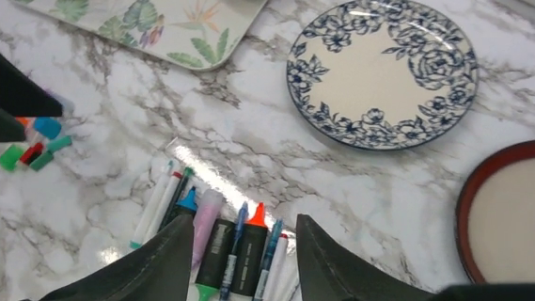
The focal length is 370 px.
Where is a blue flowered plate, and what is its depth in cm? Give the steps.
Location: (383, 70)
Edge pixels: (287, 74), (478, 74)
Size in the image = 478 − 287 = 191 px
True size ≈ 21.5 cm
Depth = focal length × true size / size in the image = 370 × 21.5 / 191 = 41.6 cm
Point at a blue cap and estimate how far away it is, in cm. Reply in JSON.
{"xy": [188, 201], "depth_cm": 42.0}
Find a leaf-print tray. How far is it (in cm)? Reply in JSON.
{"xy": [174, 12], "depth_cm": 54.0}
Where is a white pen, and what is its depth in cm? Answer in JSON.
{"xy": [147, 217], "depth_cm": 43.4}
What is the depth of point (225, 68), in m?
0.50
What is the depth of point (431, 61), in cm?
44.1
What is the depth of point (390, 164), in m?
0.41
